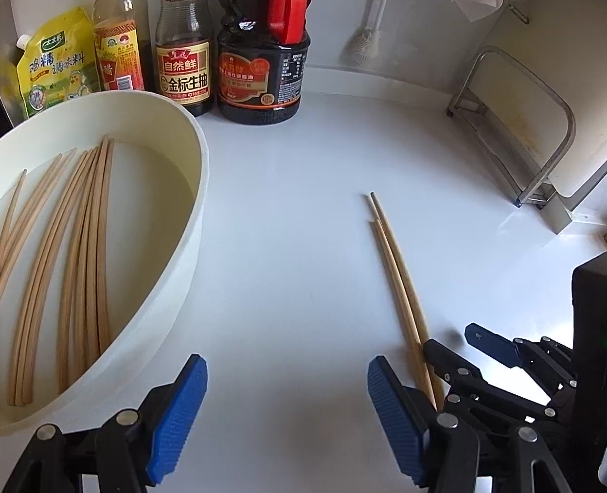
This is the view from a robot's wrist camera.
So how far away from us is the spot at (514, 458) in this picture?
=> It's roughly 5 centimeters from the lens.
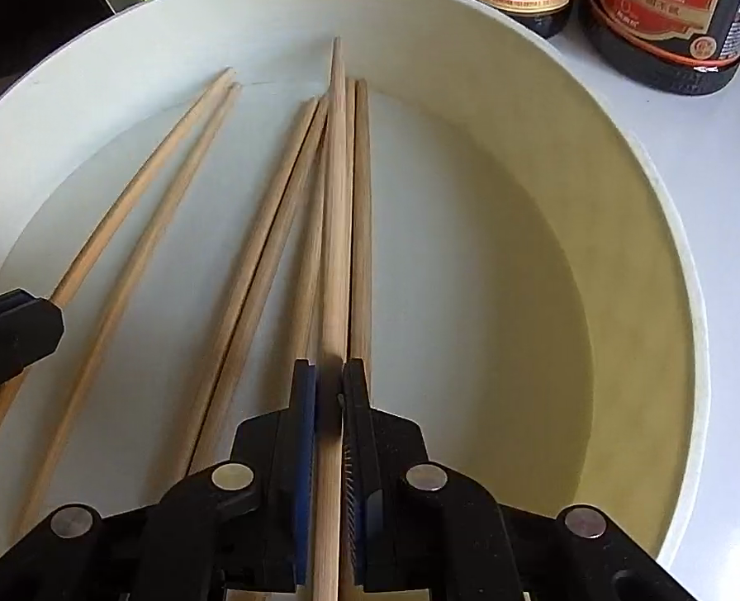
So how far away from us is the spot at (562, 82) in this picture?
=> It's roughly 13 centimeters from the lens.
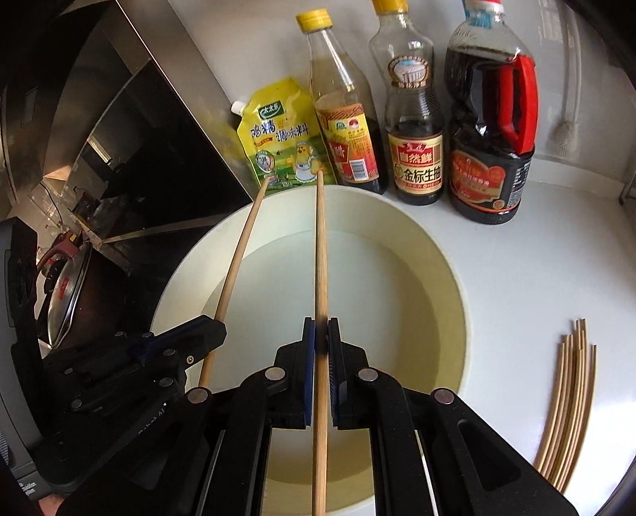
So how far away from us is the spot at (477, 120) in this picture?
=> It's roughly 15 centimeters from the lens.
